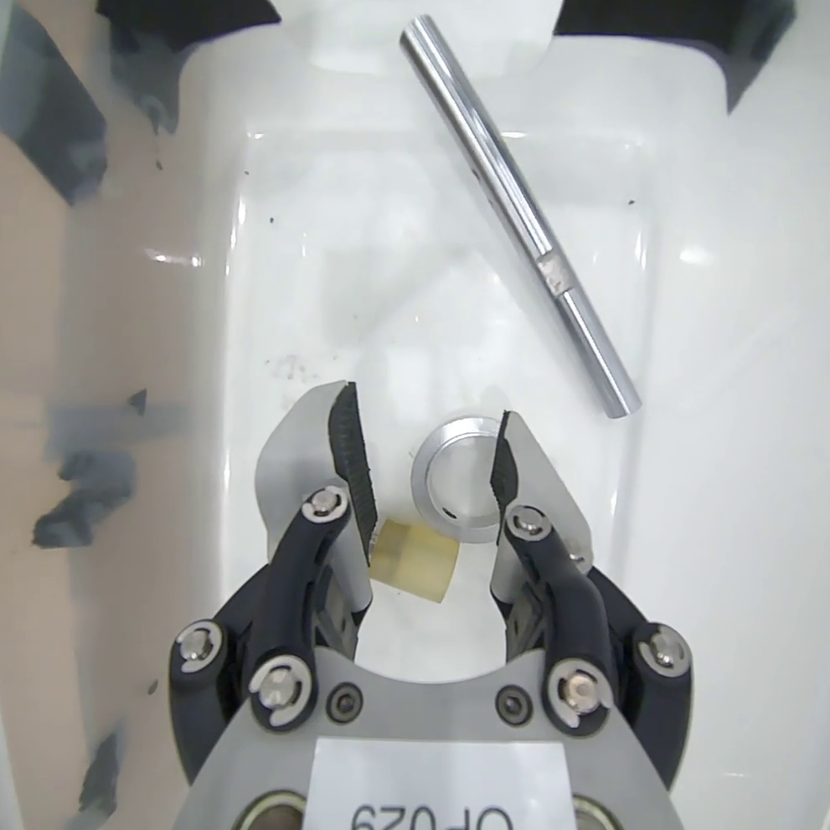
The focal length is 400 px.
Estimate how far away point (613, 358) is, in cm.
15.7
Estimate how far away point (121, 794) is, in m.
0.137
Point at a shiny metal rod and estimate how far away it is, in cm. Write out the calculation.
Pixel: (440, 74)
Endpoints: (411, 22), (630, 413)
Apparent size = sqrt((630 - 411)**2 + (413 - 22)**2) = 448 px
Physical size ~ 16.3 cm
Depth = focal length * physical size / apparent size = 400 * 16.3 / 448 = 14.6 cm
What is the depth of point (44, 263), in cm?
10.2
